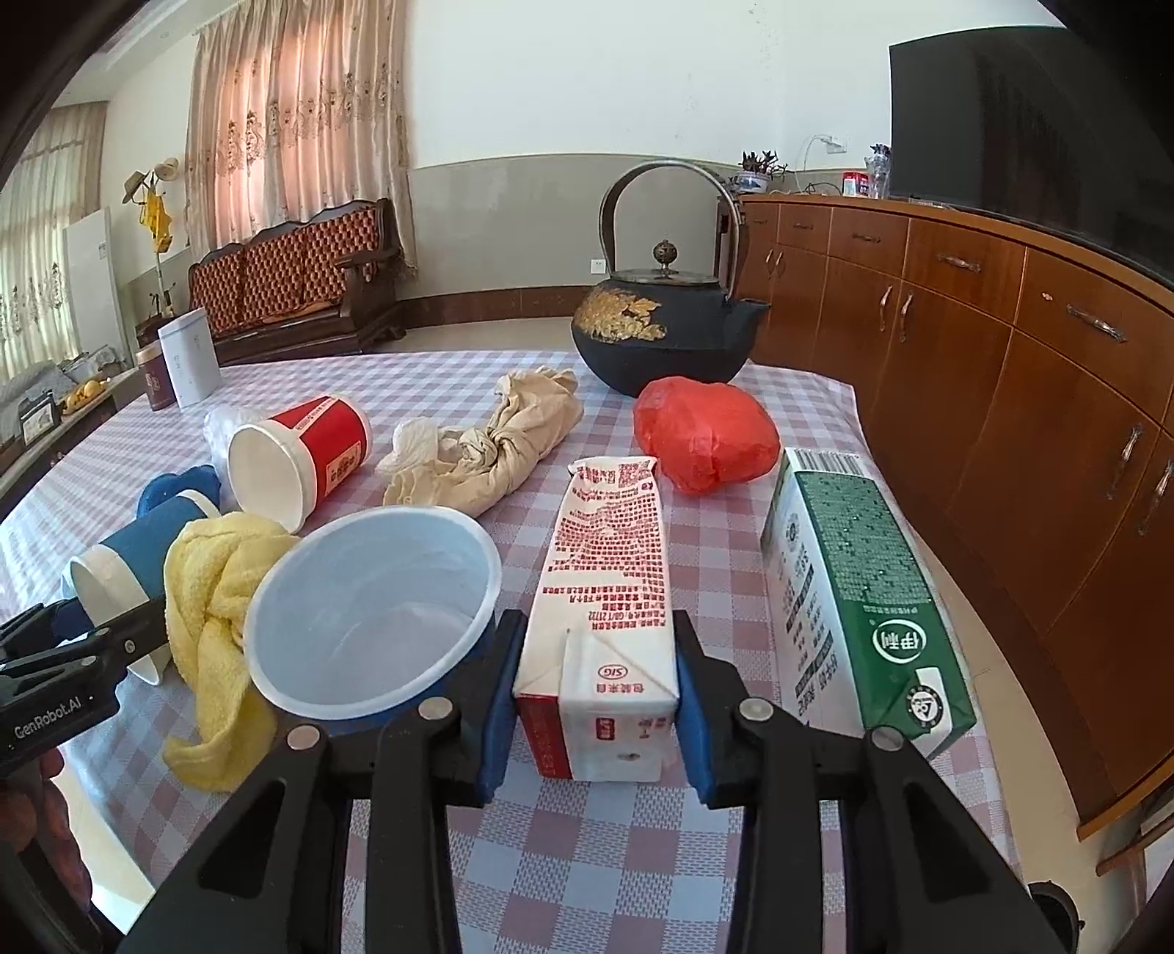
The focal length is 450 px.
Let me know the depth of the red-and-white carton seen at (602, 573).
(A) 12.3 cm (B) 7.8 cm
A
Width of the red-and-white carton seen at (602, 573) greater than 2 cm?
(A) Yes (B) No
A
Can you see whether the white plastic cup seen at (375, 610) or the green carton seen at (859, 588) is farther from the camera?
(A) the green carton (B) the white plastic cup
B
what depth is the knotted beige rag at
(A) 23.6 cm (B) 10.8 cm
A
Which one is farther, camera-wise: the red plastic bag or the black teapot?
(A) the red plastic bag (B) the black teapot
B
